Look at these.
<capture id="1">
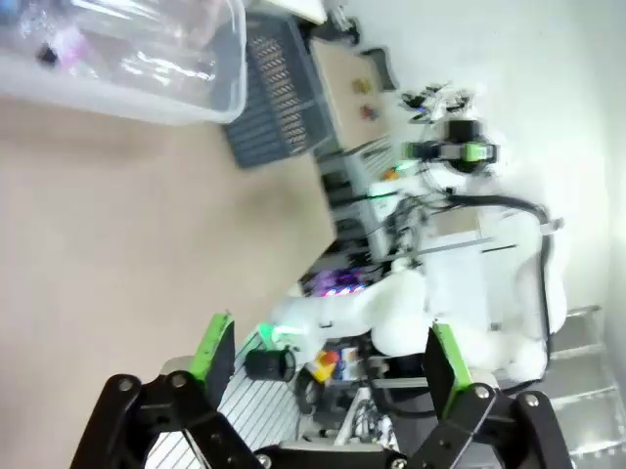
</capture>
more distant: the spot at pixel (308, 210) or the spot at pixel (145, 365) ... the spot at pixel (308, 210)
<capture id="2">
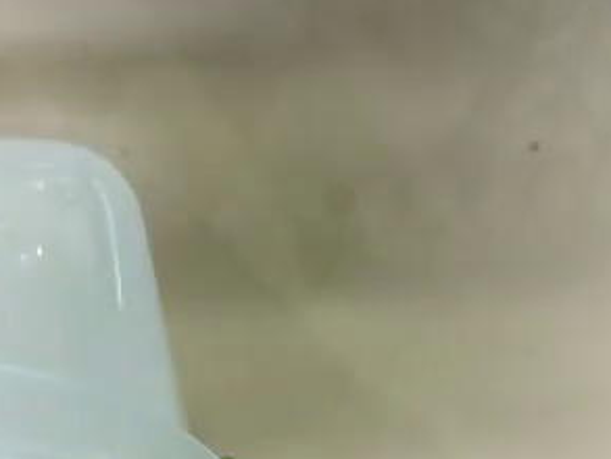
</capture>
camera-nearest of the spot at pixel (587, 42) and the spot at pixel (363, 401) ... the spot at pixel (587, 42)
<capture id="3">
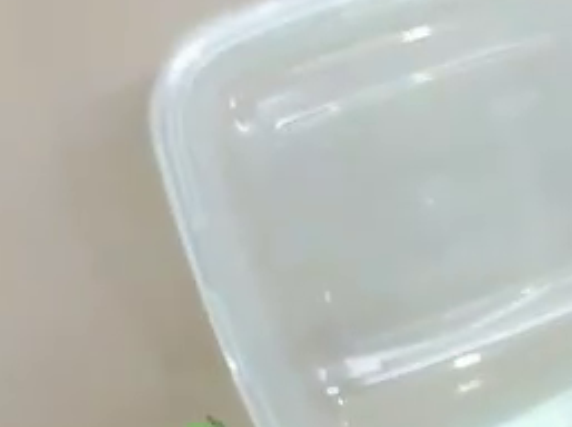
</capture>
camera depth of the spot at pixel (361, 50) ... 0.4 meters
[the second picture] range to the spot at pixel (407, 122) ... 0.2 meters
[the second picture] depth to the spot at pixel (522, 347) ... 0.2 meters
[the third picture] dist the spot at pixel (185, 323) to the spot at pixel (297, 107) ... 0.1 meters
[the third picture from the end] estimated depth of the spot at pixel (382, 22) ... 2.8 meters
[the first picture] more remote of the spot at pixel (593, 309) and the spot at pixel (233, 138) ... the spot at pixel (593, 309)
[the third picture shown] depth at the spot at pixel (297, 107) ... 0.4 meters
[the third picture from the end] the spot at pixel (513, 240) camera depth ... 3.0 meters
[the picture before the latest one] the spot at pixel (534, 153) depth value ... 0.2 meters
